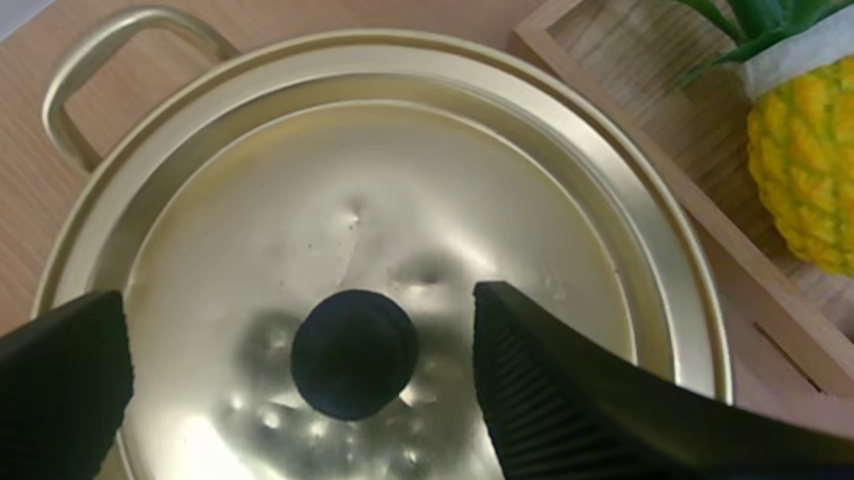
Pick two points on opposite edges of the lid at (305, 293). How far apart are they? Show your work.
Real size ~ 17.0 cm
Opposite edges: (41, 293), (714, 293)
Size in the image = 714 - 41 = 673 px
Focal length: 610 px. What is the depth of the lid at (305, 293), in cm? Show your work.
Depth = focal length * real size / size in the image = 610 * 17.0 / 673 = 15.4 cm
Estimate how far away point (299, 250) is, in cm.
15.6
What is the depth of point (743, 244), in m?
0.19
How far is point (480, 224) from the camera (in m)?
0.15
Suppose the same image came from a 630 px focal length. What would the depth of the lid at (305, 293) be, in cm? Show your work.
Depth = focal length * real size / size in the image = 630 * 17.0 / 673 = 15.9 cm
